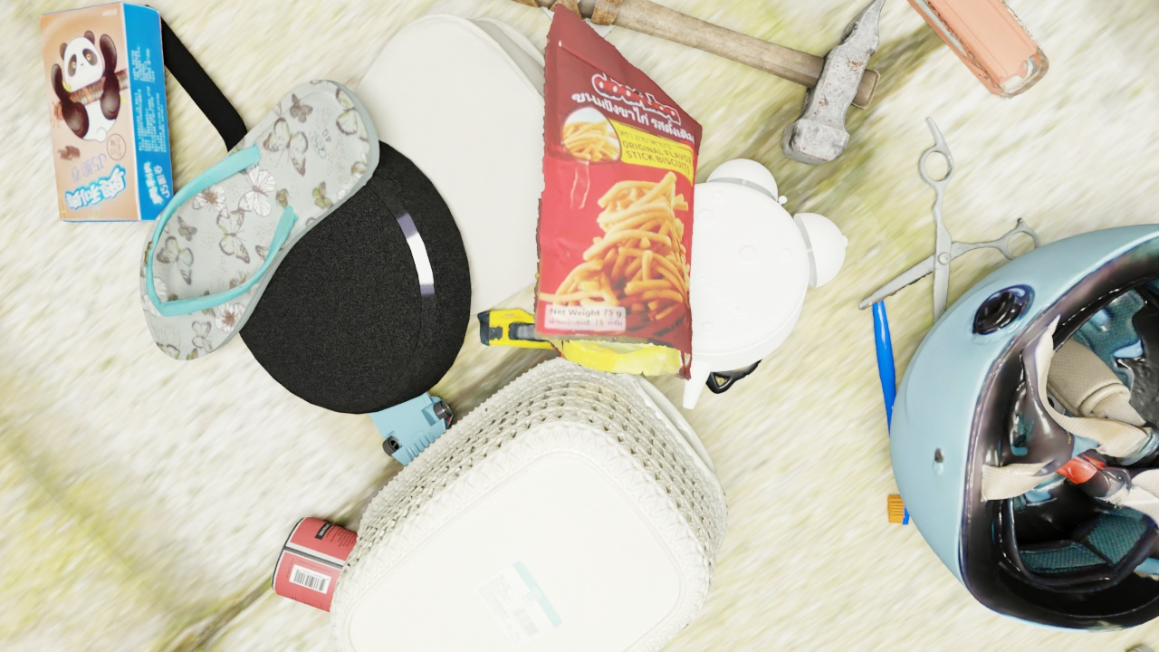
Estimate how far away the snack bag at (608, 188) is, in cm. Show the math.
Edge pixels: (580, 16), (563, 352)
Real size: about 20.7 cm
Size in pixels = sqrt((580 - 563)^2 + (352 - 16)^2) = 336 px
Focal length: about 830 px
Depth = focal length * real size / size in pixels = 830 * 20.7 / 336 = 51.1 cm
